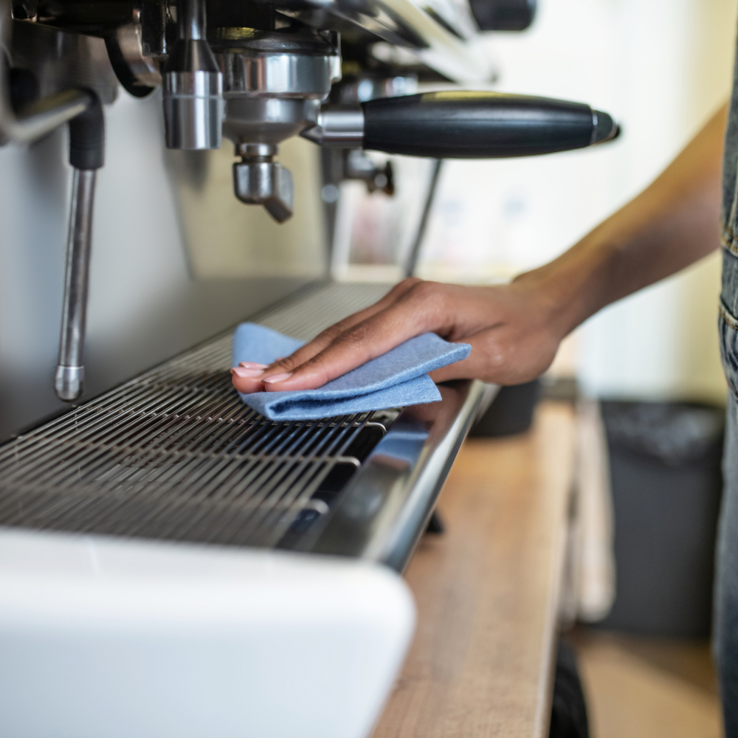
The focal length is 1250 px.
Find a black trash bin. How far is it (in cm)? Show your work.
Position in the image: (665, 515)
Edge pixels: (663, 635), (665, 404)
Size in the image = sqrt((665 - 663)**2 + (635 - 404)**2) = 231 px
Physical size ~ 36.8 cm
Distance = focal length * physical size / size in the image = 1250 * 36.8 / 231 = 199.1 cm
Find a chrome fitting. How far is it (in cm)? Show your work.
Position in the image: (193, 109)
Edge pixels: (191, 42), (194, 148)
Size in the image = sqrt((194 - 191)**2 + (148 - 42)**2) = 106 px
Physical size ~ 5.5 cm
Distance = focal length * physical size / size in the image = 1250 * 5.5 / 106 = 64.9 cm
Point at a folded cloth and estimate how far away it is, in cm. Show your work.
Position in the image: (352, 385)
Edge pixels: (235, 365), (467, 354)
Size in the image = sqrt((467 - 235)**2 + (365 - 354)**2) = 232 px
Physical size ~ 12.9 cm
Distance = focal length * physical size / size in the image = 1250 * 12.9 / 232 = 69.5 cm
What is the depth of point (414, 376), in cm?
70.0
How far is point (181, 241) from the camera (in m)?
0.900
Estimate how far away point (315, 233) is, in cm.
119.1
